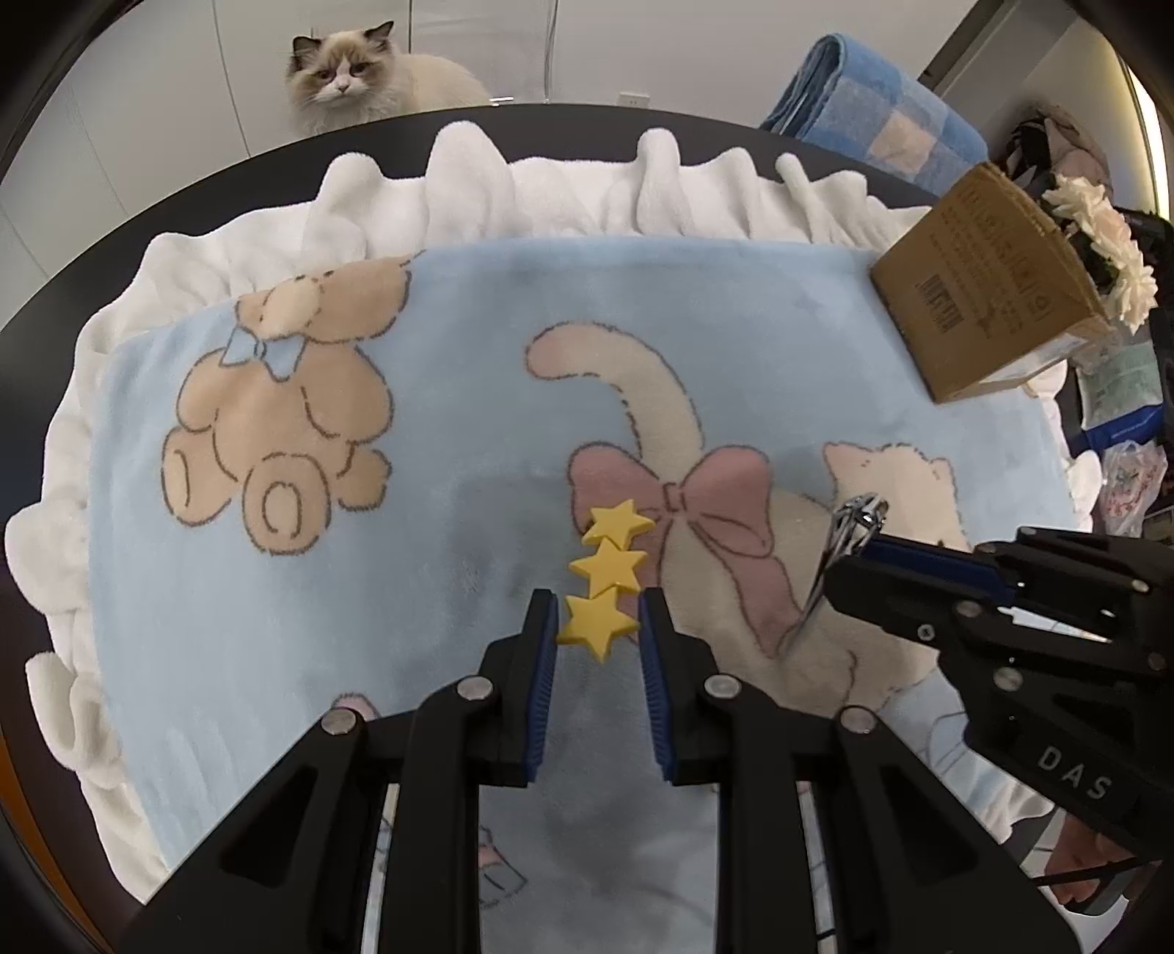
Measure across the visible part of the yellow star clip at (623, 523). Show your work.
True span ≈ 1.7 cm
Edge pixels: (593, 518), (650, 529)
Apparent span = sqrt((650 - 593)^2 + (529 - 518)^2) = 58 px
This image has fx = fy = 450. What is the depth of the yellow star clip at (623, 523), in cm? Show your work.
Depth = focal length * true span / apparent span = 450 * 1.7 / 58 = 13.2 cm
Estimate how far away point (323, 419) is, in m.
0.133
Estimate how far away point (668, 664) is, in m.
0.084
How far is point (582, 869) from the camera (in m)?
0.111
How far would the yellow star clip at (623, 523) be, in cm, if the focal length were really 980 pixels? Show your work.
Depth = focal length * true span / apparent span = 980 * 1.7 / 58 = 28.7 cm
